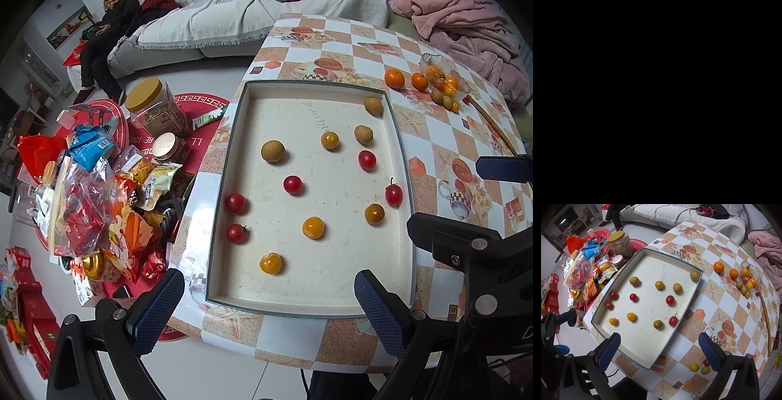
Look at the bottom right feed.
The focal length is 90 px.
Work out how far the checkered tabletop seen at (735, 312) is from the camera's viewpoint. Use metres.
0.218
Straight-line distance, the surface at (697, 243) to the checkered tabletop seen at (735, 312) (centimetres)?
29.8
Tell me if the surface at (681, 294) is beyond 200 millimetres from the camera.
Yes
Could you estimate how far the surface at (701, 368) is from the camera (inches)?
7.7
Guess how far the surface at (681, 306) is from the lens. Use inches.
9.3
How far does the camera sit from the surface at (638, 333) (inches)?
9.0
